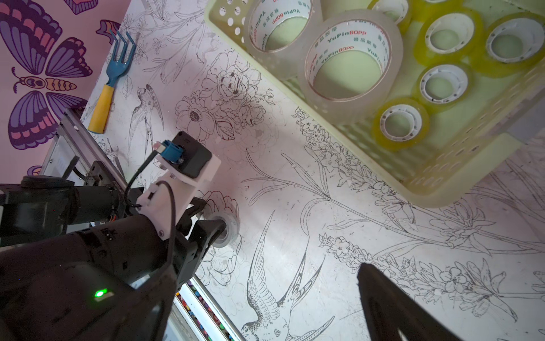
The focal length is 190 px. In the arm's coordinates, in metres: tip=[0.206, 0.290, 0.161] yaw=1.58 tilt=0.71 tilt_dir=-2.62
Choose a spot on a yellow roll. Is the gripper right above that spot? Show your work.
Yellow roll: pixel (462, 22)
Going straight down, the gripper lands at: (316, 229)
Offset right in the image ≈ 0.148 m
Offset up in the image ≈ 0.193 m
Image right, in the arm's axes = (cos(yaw), sin(yaw)) = (cos(1.58), sin(1.58)) = (-0.009, 1.000)
Image up, in the arm's axes = (-sin(yaw), cos(yaw)) = (-1.000, -0.009)
Move = offset right × image right + offset up × image up = 0.148 × (-0.009, 1.000) + 0.193 × (-1.000, -0.009) = (-0.194, 0.146) m
Target = tip + move = (0.206, 0.290) + (-0.194, 0.146) = (0.012, 0.436) m
Length of the move = √((-0.194)² + 0.146²) = 0.243 m
Lined up (within 0.02 m)? 0.243 ≥ 0.02, so no
